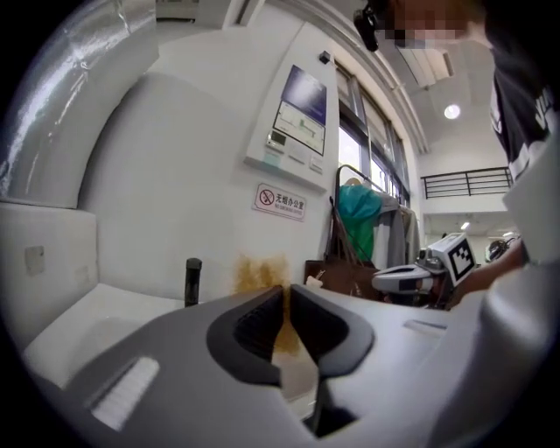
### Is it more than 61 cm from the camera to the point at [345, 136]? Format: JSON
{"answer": true}

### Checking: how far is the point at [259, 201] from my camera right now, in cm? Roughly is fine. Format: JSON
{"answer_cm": 52}

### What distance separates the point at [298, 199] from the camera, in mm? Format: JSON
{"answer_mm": 611}

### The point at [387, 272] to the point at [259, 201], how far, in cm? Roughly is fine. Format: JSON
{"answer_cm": 47}

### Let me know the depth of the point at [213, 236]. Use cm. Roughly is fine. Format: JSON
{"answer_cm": 43}

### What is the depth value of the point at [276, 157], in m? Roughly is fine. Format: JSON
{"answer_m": 0.50}

